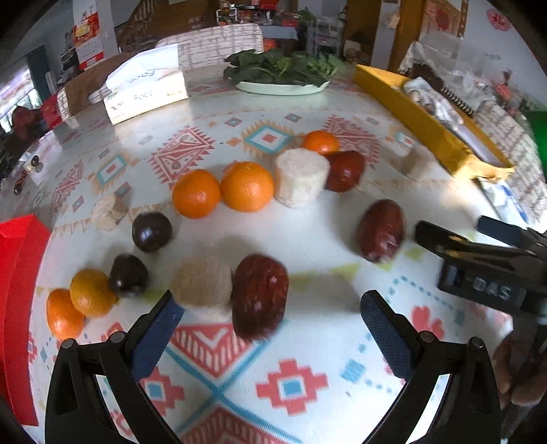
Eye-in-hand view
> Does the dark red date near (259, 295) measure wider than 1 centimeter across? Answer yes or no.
yes
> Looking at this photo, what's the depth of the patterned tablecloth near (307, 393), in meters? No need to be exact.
around 0.09 meters
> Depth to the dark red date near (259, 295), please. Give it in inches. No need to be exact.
around 4 inches
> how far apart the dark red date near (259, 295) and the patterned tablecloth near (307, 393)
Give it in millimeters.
around 64 millimeters
